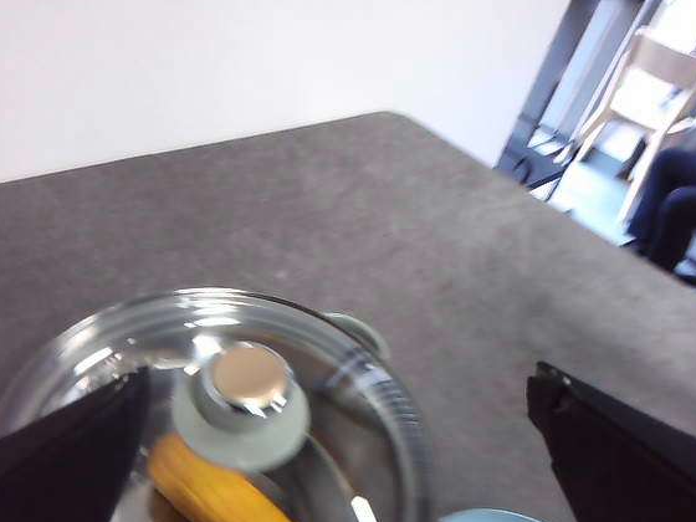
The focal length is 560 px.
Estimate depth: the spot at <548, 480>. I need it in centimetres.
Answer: 52.2 cm.
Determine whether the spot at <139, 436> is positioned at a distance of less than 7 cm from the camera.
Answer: No.
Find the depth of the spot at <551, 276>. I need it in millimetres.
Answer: 797 mm.
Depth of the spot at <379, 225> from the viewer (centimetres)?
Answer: 79.3 cm.
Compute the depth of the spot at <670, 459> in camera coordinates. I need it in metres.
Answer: 0.087 m.
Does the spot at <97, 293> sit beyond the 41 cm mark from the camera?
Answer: Yes.
